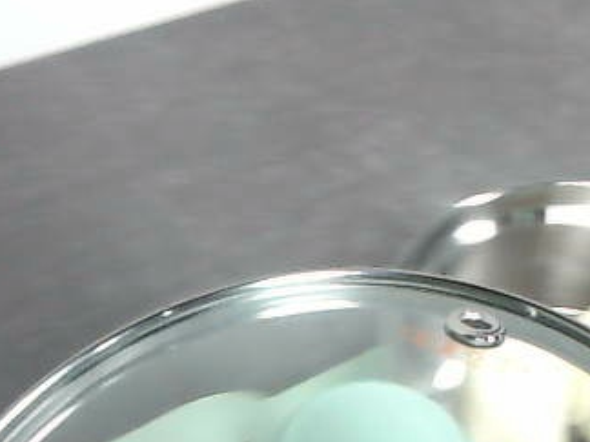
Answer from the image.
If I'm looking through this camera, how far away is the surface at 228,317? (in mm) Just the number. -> 180
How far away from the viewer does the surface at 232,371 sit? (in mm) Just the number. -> 173
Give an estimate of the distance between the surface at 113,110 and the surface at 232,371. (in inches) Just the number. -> 17.6
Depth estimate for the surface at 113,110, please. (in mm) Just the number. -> 593
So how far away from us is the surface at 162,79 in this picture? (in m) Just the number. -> 0.619
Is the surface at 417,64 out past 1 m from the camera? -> Nope.
